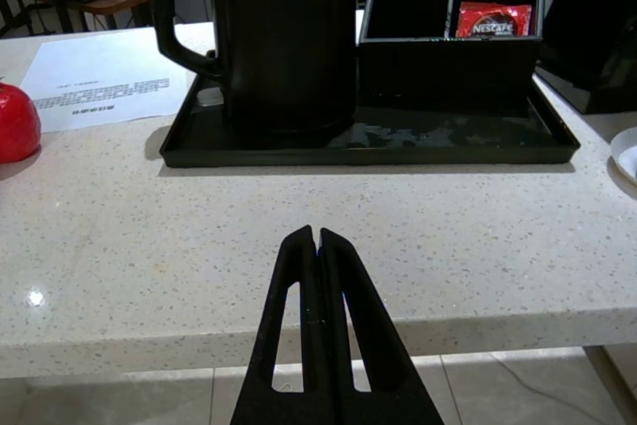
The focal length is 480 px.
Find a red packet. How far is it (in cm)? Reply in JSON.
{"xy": [481, 20], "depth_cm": 46.8}
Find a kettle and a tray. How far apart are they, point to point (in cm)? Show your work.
Kettle: at (283, 64), depth ≈ 41.0 cm
Tray: at (406, 130), depth ≈ 44.5 cm
Offset across the image ≈ 12.6 cm
Depth offset = 44.5 - 41.0 = 3.5 cm
Total distance = √(offset across the image² + depth offset²) = √(12.6² + 3.5²) = 13.1 cm
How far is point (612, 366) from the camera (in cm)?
112.2
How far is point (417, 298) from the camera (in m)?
0.30
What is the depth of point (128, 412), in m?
1.19
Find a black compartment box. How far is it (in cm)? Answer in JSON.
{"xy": [418, 63], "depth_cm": 45.7}
